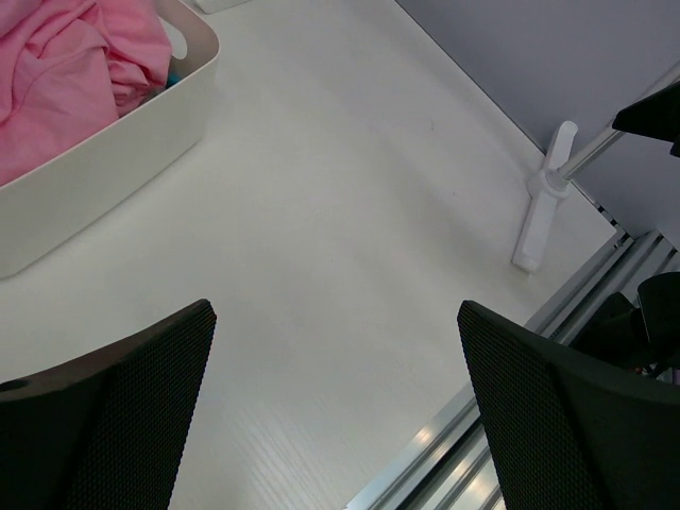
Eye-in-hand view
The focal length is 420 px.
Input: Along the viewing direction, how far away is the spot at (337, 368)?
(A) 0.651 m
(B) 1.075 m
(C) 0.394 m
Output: C
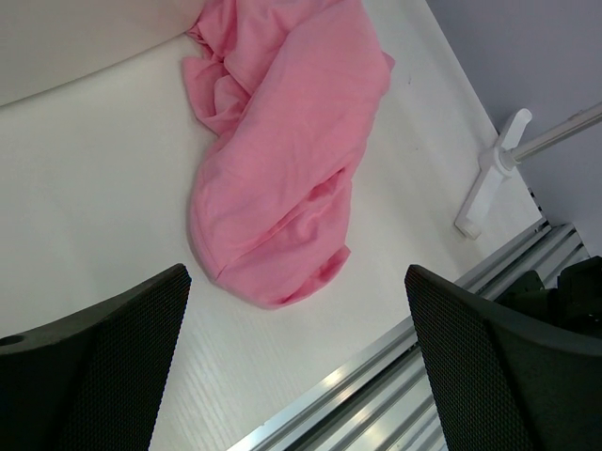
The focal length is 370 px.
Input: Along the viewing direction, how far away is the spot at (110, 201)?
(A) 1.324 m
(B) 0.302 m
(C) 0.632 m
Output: B
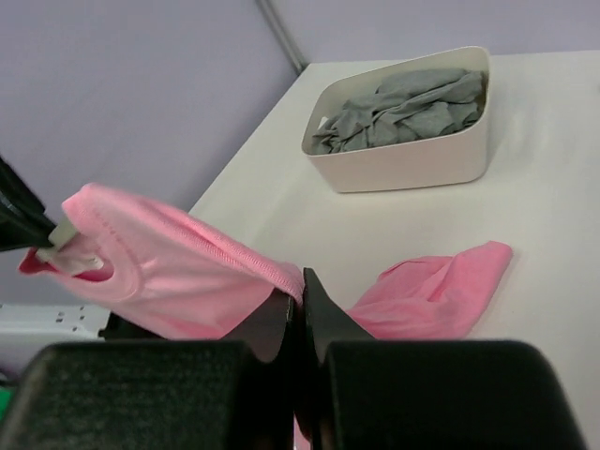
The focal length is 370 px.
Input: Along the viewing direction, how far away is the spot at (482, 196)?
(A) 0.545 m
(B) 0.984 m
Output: A
